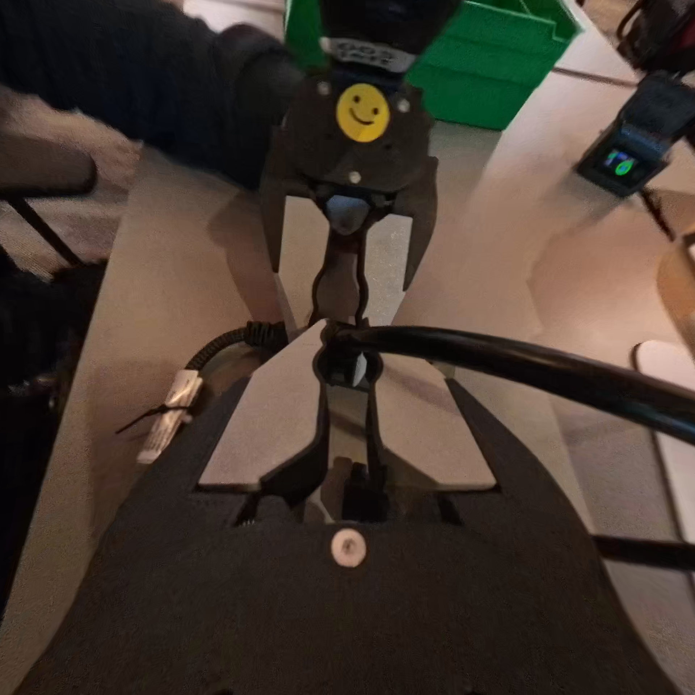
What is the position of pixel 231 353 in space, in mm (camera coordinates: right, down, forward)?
(-81, 4, 203)

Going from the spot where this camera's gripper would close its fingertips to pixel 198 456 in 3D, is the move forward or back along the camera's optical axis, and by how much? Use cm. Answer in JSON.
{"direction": "back", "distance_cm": 8.4}

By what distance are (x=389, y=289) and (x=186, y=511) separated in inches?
5.48

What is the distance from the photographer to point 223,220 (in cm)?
24.7

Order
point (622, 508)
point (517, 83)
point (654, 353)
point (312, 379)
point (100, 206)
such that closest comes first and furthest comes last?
point (312, 379), point (622, 508), point (654, 353), point (517, 83), point (100, 206)

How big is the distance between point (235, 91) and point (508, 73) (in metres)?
0.306

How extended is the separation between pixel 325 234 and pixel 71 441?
185 mm

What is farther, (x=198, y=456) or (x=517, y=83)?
(x=517, y=83)

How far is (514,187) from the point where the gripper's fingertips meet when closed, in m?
0.321

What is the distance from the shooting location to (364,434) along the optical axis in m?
0.198

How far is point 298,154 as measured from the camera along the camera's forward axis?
0.486ft

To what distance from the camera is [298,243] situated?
0.159 meters

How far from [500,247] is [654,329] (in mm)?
171

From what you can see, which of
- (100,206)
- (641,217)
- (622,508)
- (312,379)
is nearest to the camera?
(312,379)

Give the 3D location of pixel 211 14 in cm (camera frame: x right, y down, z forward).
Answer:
(-17.4, -42.5, 37.2)

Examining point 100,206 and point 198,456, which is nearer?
point 198,456

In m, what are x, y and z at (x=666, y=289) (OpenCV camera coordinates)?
(0.216, -0.039, 0.197)

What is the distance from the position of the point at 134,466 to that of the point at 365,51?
0.768 ft

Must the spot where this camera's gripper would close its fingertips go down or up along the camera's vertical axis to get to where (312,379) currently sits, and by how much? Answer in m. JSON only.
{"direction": "down", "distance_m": 0.024}

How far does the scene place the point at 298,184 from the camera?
154 millimetres

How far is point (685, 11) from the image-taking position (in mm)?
1414

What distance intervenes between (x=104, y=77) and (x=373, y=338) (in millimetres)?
296

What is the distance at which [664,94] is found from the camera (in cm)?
32.9

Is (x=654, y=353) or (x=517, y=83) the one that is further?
(x=517, y=83)

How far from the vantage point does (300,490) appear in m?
0.071

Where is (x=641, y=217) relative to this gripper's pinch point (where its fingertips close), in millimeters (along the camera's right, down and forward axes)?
(365, -148, 209)

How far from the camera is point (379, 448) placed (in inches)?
2.82
